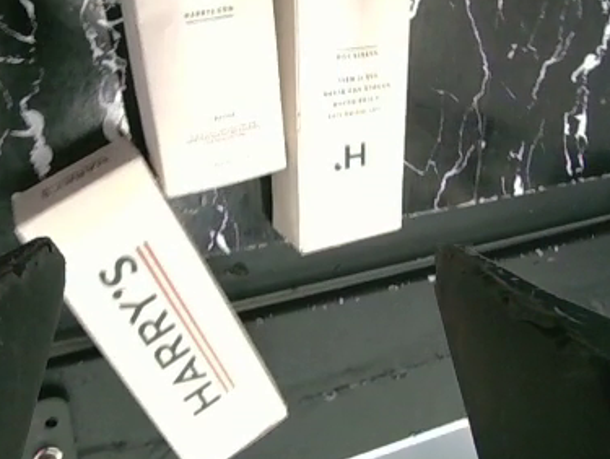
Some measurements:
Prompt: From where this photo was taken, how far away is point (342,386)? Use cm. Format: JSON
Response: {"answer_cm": 39.6}

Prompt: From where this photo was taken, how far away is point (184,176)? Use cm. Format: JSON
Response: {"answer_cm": 26.0}

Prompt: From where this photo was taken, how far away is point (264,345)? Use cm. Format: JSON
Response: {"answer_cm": 35.9}

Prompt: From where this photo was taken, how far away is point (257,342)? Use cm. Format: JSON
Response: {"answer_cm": 35.6}

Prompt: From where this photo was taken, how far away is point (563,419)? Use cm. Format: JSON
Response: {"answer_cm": 9.5}

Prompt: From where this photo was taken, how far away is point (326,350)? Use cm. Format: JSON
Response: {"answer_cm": 38.0}

